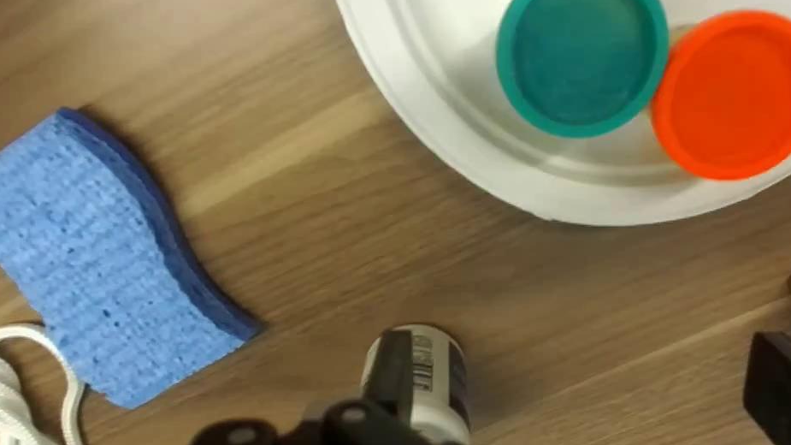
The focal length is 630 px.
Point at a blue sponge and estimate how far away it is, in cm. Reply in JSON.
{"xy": [60, 208], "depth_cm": 23.2}
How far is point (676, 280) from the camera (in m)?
0.278
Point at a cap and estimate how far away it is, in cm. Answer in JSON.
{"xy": [736, 103], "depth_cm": 19.2}
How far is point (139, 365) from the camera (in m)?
0.262
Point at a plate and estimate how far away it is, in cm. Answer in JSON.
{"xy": [421, 2], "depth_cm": 22.0}
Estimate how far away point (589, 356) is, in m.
0.294
